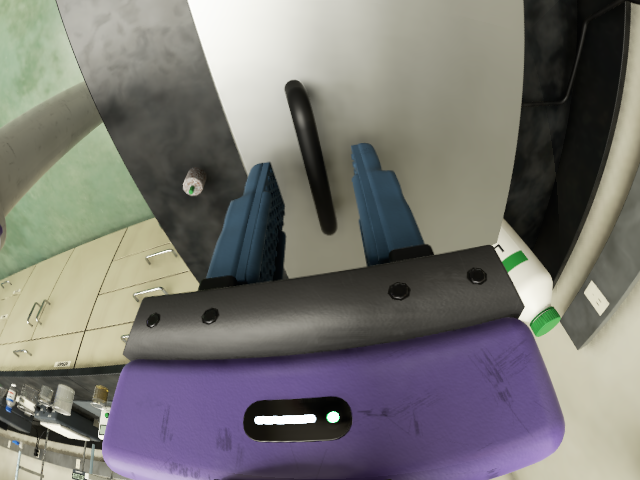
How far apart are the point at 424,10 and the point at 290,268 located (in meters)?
0.197

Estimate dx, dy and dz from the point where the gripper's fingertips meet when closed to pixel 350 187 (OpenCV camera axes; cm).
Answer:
(2.2, -0.2, 4.3)

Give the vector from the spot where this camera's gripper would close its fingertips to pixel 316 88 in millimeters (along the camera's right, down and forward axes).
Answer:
(0, -49, -2)

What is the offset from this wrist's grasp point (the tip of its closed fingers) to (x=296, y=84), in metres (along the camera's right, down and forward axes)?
(-0.009, -0.043, -0.017)

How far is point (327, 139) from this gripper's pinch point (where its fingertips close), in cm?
3.3

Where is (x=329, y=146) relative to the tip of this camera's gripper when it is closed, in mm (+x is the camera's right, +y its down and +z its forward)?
(8, -23, 22)

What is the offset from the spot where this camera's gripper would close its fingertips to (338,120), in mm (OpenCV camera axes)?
(13, -36, 12)

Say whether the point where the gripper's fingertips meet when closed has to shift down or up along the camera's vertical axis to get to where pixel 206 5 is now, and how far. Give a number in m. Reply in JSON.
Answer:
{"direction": "up", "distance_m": 0.082}

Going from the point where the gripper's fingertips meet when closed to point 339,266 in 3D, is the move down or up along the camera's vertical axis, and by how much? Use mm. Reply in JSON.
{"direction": "down", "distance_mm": 53}

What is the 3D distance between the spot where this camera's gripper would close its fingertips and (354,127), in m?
0.043

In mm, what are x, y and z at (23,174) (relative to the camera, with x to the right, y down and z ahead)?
(-417, -92, 276)

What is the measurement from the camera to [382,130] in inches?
6.70

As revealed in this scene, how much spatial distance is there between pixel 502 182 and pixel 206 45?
226mm

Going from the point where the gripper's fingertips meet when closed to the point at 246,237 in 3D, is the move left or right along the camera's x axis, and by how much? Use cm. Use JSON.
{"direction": "left", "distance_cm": 2.3}

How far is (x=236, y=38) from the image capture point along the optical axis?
0.124m

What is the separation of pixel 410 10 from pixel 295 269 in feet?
0.633

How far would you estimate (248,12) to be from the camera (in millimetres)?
116

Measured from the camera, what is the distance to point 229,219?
112 millimetres

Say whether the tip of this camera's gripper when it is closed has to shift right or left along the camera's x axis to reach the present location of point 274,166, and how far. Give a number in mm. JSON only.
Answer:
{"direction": "left", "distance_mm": 25}

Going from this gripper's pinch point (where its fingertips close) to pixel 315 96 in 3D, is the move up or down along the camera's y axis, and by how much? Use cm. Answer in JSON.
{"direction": "up", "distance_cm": 4.6}
